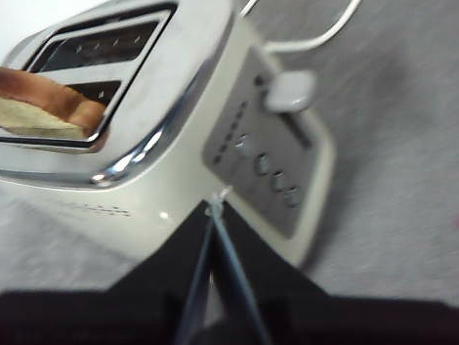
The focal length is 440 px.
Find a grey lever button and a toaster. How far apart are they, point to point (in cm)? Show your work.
Grey lever button: pixel (290, 92), depth ≈ 25.6 cm
Toaster: pixel (206, 114), depth ≈ 23.1 cm
Offset in the image plane ≈ 5.0 cm
Depth offset = 25.6 - 23.1 = 2.5 cm
Distance = √(offset in the image plane² + depth offset²) = √(5.0² + 2.5²) = 5.6 cm
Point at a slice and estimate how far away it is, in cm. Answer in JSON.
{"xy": [25, 104], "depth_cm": 22.2}
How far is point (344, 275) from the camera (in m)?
0.307
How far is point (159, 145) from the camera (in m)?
0.216
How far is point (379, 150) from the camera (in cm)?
34.9
